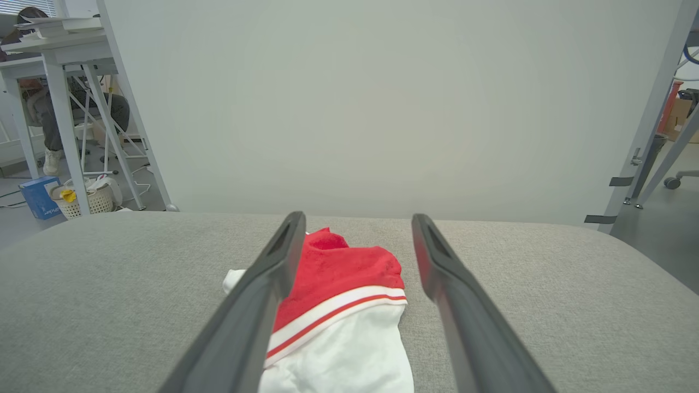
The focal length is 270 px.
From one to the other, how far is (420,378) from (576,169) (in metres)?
0.555

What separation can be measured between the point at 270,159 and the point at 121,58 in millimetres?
425

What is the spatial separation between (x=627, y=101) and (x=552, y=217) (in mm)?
256

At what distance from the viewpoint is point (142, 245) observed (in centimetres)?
38.4

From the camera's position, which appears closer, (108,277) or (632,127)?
(108,277)

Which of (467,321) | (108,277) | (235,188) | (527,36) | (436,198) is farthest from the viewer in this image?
(235,188)

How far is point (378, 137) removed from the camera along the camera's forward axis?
1.882ft

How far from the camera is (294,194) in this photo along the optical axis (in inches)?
26.59

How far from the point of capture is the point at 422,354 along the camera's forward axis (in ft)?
0.739

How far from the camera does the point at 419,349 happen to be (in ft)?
0.754

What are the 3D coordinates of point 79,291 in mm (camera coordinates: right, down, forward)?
(-310, 112, 296)

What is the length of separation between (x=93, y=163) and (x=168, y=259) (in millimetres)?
2207

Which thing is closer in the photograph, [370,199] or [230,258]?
[230,258]

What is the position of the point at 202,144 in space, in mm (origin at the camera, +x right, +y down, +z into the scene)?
(-364, -126, 669)

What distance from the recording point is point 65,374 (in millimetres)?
205

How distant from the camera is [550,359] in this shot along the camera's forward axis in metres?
0.218

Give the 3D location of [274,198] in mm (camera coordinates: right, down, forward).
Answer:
(-190, 9, 694)

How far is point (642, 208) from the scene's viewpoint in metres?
1.172

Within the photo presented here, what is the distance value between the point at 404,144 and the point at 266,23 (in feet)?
1.203

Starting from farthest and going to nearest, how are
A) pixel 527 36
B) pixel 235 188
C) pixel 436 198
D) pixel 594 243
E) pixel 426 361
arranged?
pixel 235 188 → pixel 436 198 → pixel 527 36 → pixel 594 243 → pixel 426 361

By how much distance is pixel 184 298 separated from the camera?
0.287m

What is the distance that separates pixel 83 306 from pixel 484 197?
0.671m

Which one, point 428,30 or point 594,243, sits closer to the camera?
point 594,243
